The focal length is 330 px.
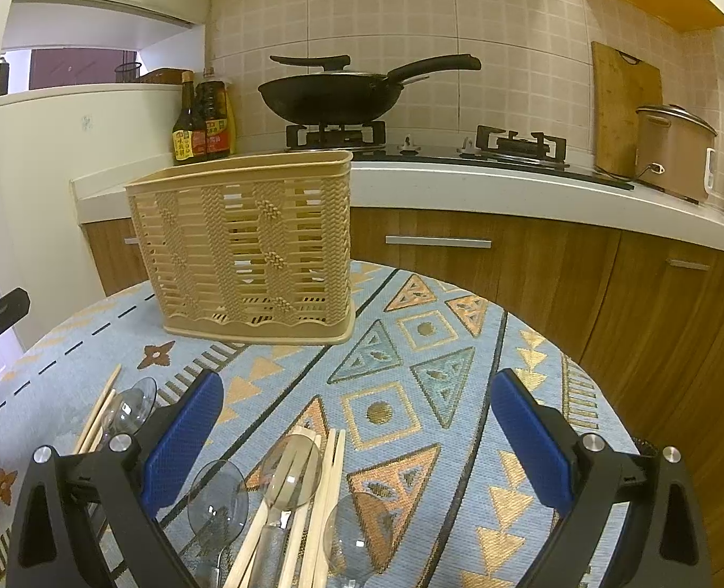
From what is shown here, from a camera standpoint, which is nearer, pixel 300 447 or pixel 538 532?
pixel 538 532

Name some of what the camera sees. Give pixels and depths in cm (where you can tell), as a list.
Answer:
- rice cooker [672, 150]
- blue patterned cloth [415, 342]: 27.2 cm

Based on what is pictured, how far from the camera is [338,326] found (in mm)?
268

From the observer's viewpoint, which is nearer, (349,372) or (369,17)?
(349,372)

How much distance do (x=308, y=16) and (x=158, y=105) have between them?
0.528 m

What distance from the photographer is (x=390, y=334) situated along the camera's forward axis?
0.283 metres

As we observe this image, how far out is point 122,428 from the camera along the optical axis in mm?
174

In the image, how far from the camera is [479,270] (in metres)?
0.450

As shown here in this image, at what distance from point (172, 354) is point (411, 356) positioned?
0.207 m

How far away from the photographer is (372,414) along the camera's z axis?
8.15 inches

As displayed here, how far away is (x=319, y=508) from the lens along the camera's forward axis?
14.7 cm

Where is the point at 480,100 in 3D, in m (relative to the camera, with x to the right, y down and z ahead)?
(0.354, -0.574, 0.803)

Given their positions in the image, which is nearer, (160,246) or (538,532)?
(538,532)

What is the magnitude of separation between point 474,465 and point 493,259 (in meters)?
0.334

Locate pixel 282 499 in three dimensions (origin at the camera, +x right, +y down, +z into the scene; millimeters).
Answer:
(-43, 113, 150)

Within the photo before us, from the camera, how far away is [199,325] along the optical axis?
26.9cm

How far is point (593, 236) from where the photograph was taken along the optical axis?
394 millimetres

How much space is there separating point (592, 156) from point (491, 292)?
791mm
